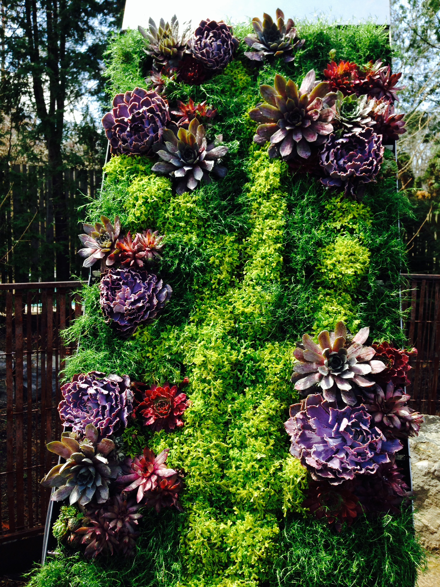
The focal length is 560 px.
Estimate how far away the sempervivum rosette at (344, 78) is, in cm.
119.1
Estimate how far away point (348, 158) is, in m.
1.09
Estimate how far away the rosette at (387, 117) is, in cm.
116.3
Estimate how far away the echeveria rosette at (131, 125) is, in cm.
121.0
